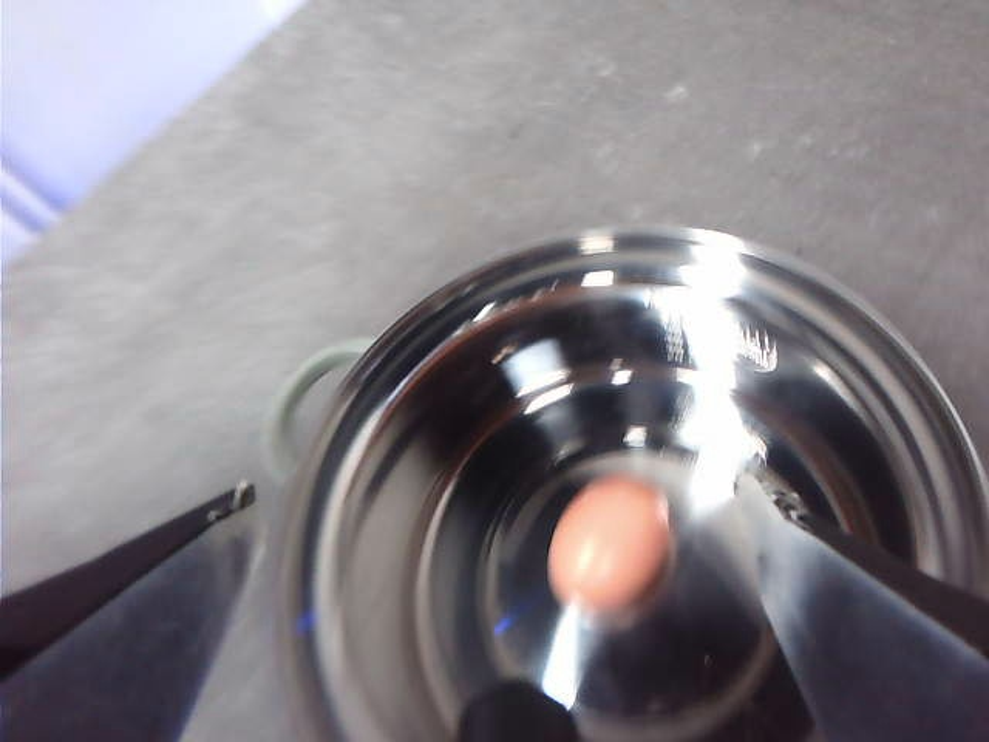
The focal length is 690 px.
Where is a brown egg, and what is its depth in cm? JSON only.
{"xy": [609, 547], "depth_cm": 27.1}
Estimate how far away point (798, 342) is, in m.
0.251
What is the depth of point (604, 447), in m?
0.334
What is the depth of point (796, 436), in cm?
27.7
